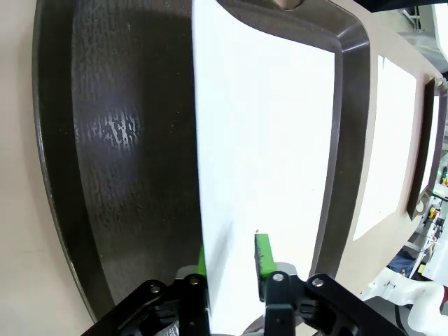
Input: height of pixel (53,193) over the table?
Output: about 26 mm
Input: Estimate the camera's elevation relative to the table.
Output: about 157 mm
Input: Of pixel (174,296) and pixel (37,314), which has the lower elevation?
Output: pixel (37,314)
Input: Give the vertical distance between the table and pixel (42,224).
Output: about 0 mm
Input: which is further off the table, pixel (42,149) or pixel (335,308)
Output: pixel (335,308)
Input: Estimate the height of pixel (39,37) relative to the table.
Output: about 25 mm
